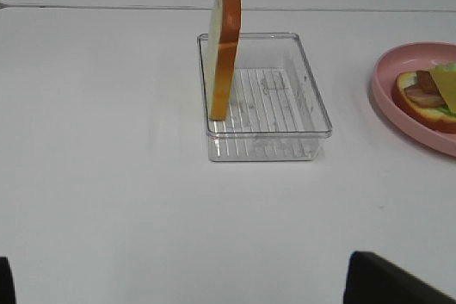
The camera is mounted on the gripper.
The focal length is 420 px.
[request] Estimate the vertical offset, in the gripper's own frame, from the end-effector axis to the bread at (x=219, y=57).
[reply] Moving 2.6 centimetres up aligns it.
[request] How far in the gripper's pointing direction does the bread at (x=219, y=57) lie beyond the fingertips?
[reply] About 37.1 centimetres, forward only.
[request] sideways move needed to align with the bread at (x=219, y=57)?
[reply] It comes to 4.9 centimetres right.
